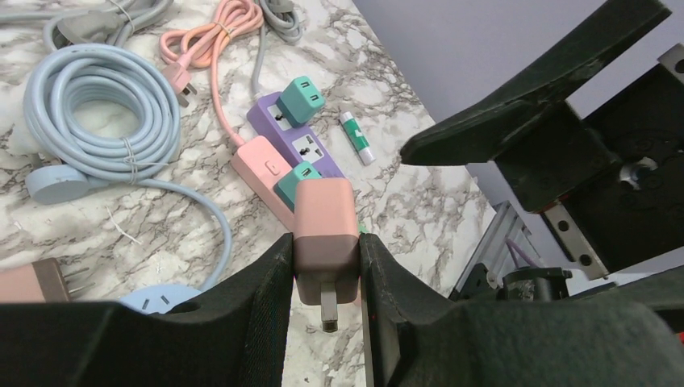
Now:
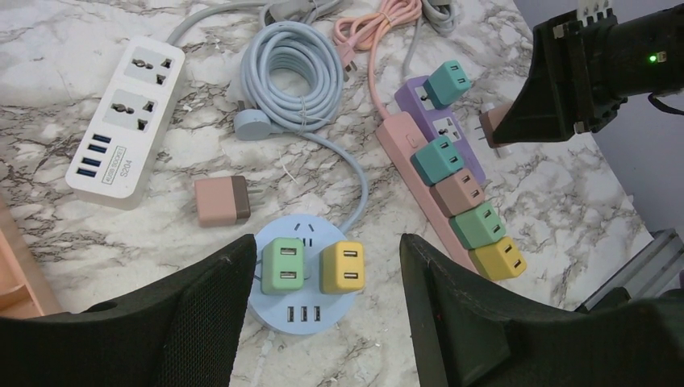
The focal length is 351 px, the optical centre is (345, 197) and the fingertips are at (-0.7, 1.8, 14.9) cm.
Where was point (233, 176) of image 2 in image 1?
[36, 261]
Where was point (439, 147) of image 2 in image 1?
[301, 175]
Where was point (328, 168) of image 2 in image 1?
[179, 215]
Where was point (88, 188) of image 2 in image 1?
out of view
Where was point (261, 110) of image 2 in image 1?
[67, 165]
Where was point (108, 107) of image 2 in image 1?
out of view
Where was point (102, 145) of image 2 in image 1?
out of view
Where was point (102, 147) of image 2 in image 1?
out of view
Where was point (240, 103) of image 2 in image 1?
[34, 156]
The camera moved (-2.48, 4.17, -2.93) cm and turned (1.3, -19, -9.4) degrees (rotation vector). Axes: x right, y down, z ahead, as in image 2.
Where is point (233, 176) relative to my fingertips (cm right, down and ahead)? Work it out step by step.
Match in image 1: (36, 261)
Lens distortion: small
Without the rotation = (36, 261) rotated by (-1.3, 19, 9.4) degrees = (195, 223)
Shift in y = 223 - 176 = 47 px
Pixels from centre = 223 - 197 = 26 px
Depth = (focal length · move down - pixels from centre · move ahead) / shift = (351 · 4.17 - 26 · (-2.93)) / 47 = (1463.67 - (-76.18)) / 47 = 1539.85 / 47 = 32.8 cm
Right of the camera = (x - centre x) · depth / focal length = (233 - 345) · 32.8 / 351 = -10.5 cm
Down from the camera = (y - centre y) · depth / focal length = (176 - 197) · 32.8 / 351 = -2.0 cm
From the fingertips = (right, down, depth) - fingertips = (-10.5, -2.0, 32.8) - (-0.7, 1.8, 14.9) = (-9.8, -3.8, 17.9) cm
Between the fingers? no
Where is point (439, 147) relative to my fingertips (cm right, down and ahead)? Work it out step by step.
Match in image 1: (301, 175)
Lens distortion: small
Without the rotation = (301, 175) rotated by (-1.3, 19, 9.4) degrees = (422, 185)
Shift in y = 185 - 147 = 38 px
Pixels from centre = 185 - 197 = -12 px
Depth = (focal length · move down - pixels from centre · move ahead) / shift = (351 · 4.17 - (-12) · (-2.93)) / 38 = (1463.67 - 35.16) / 38 = 1428.51 / 38 = 37.6 cm
Right of the camera = (x - centre x) · depth / focal length = (439 - 345) · 37.6 / 351 = 10.1 cm
Down from the camera = (y - centre y) · depth / focal length = (147 - 197) · 37.6 / 351 = -5.4 cm
From the fingertips = (right, down, depth) - fingertips = (10.1, -5.4, 37.6) - (-0.7, 1.8, 14.9) = (10.8, -7.2, 22.7) cm
Between the fingers? no
